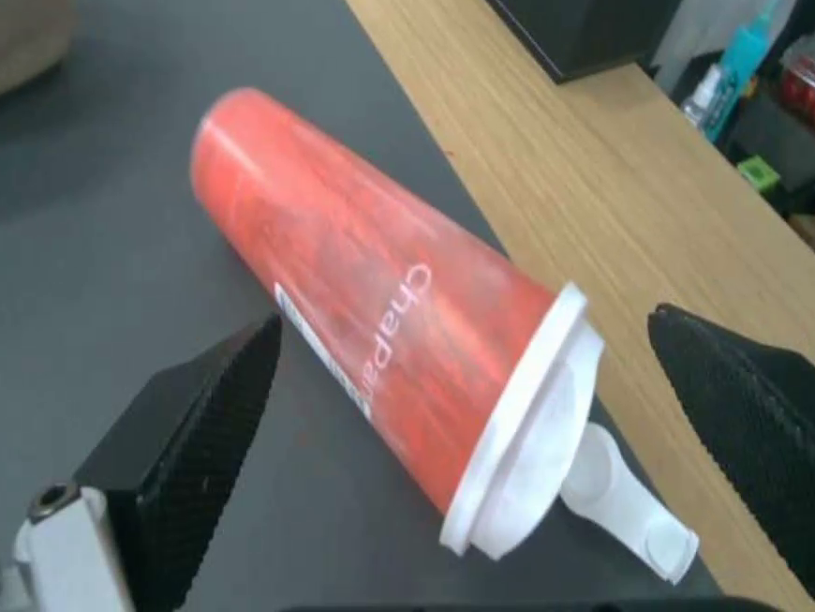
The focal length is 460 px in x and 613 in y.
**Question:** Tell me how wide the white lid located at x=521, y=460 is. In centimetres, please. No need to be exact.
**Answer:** roughly 3 cm

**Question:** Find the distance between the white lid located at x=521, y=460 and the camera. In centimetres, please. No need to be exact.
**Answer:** It's about 15 cm away.

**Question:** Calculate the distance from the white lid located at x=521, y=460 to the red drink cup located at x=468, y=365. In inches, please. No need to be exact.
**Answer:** About 1 in apart.

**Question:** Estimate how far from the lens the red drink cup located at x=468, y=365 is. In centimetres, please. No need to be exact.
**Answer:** The depth is 15 cm.

